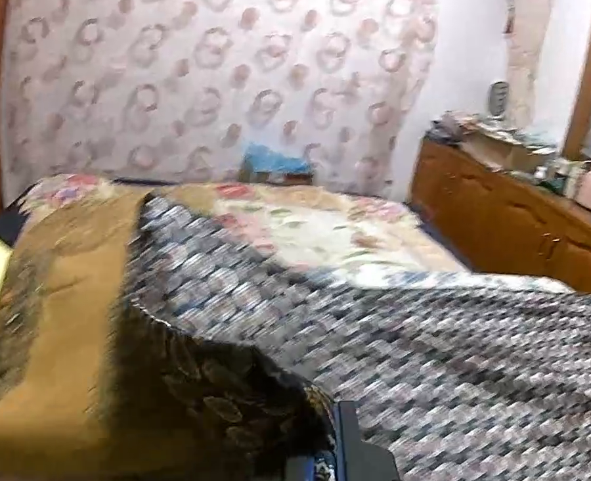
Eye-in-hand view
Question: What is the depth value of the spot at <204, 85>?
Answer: 192.1 centimeters

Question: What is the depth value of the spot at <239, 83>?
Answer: 196.4 centimeters

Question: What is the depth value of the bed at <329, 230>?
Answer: 128.6 centimeters

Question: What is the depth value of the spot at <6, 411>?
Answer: 15.1 centimeters

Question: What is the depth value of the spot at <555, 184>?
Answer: 168.4 centimeters

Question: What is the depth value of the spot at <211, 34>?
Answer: 182.0 centimeters

